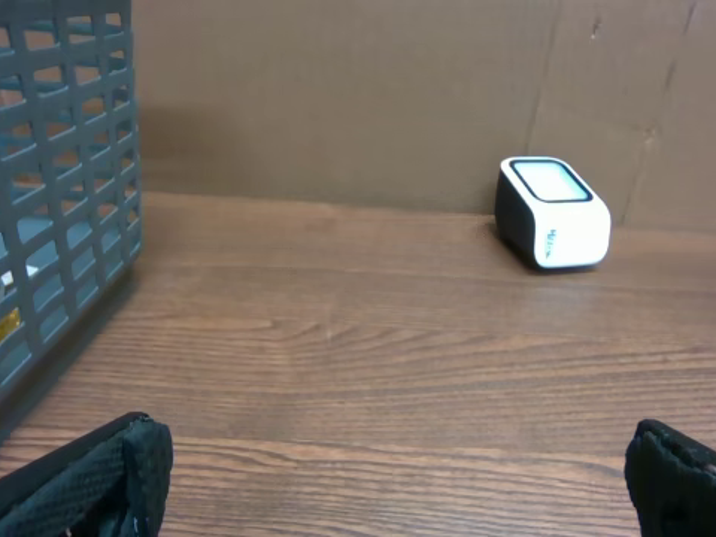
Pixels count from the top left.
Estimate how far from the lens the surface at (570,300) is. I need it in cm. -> About 45.2 cm.
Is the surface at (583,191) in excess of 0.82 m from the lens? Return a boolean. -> False
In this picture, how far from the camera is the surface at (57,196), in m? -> About 0.290 m.
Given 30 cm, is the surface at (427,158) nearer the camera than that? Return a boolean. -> False
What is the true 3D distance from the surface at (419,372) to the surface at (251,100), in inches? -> About 15.4 in.
